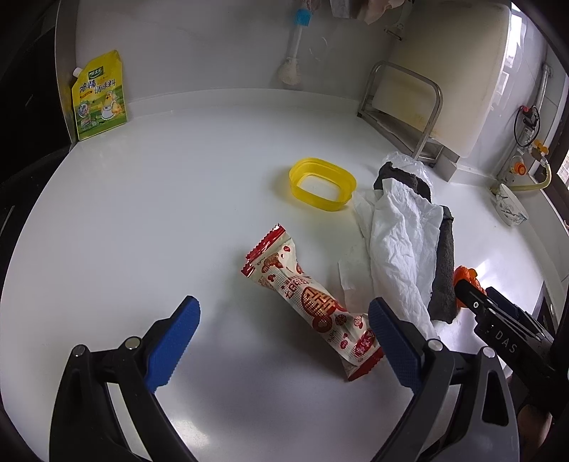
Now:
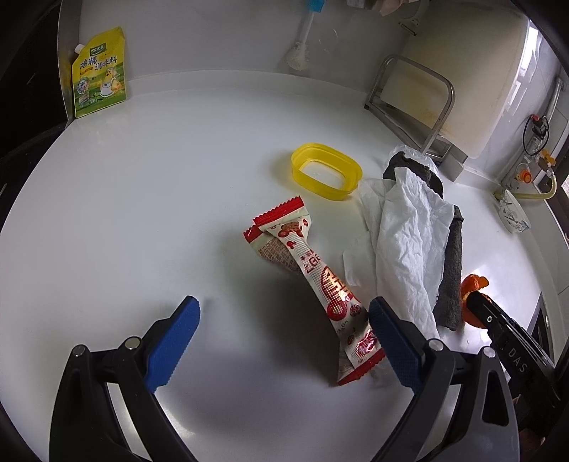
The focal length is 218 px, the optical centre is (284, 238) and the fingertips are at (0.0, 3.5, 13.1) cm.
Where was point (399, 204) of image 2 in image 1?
[386, 212]
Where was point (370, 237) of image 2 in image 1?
[365, 244]
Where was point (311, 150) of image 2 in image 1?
[308, 165]
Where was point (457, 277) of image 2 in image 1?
[450, 274]
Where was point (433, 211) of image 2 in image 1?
[423, 214]
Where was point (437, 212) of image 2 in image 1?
[427, 215]
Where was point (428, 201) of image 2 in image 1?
[417, 206]
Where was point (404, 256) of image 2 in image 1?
[393, 257]
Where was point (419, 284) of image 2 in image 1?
[409, 281]
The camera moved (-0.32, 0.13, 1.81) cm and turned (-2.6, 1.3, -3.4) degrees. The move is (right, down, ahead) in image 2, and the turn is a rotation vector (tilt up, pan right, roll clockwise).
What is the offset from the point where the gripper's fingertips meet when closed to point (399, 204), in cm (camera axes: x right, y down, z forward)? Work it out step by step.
Same point in image 1: (386, 212)
Lens distortion: too large to triangulate
Depth ≈ 14.0 cm
Right of the camera ≈ 8.2 cm
Down from the camera ≈ -2.4 cm
Offset = (right, down, depth) − fingertips = (8.2, -2.4, 14.0) − (0.0, 3.5, 13.1) = (8.2, -5.9, 0.9) cm
Between the fingers? no
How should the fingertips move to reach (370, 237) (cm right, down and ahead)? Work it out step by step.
Same point in image 1: (365, 244)
Lens distortion: small
Without the rotation = (365, 244) rotated by (2.6, -1.3, 3.4) degrees = (359, 239)
Parallax in x = 359 − 370 = -11 px
Pixels from centre = 359 − 284 = 75 px
Depth = (focal length × move right − pixels from centre × move ahead) ÷ parallax = (218 × (-0.32) − 75 × 1.81) ÷ (-11) = (-69.76 − 135.75) ÷ (-11) = -205.51 ÷ (-11) = 18.7 cm
Right of the camera ≈ 7.7 cm
Down from the camera ≈ 0.0 cm
Offset = (right, down, depth) − fingertips = (7.7, 0.0, 18.7) − (0.0, 3.5, 13.1) = (7.7, -3.5, 5.6) cm
Between the fingers? no
